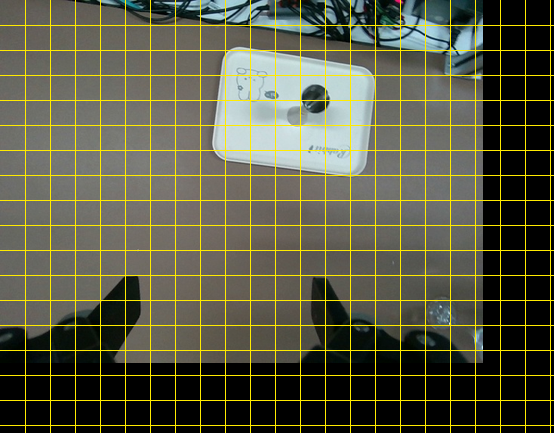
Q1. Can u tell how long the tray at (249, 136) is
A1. 31.2 centimetres

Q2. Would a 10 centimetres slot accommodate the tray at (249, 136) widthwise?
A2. No

